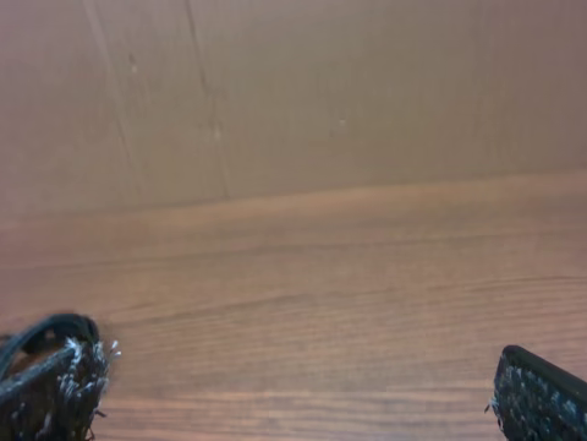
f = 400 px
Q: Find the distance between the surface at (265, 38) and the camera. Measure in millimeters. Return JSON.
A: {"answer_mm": 541}
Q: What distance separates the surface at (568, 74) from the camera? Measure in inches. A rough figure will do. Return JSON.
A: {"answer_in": 21}
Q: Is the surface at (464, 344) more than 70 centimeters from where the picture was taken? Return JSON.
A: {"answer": false}
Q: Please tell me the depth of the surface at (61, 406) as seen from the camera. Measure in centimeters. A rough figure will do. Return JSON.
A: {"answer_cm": 8}
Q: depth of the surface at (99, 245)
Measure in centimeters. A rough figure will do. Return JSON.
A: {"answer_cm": 57}
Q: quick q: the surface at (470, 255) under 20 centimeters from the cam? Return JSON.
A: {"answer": false}
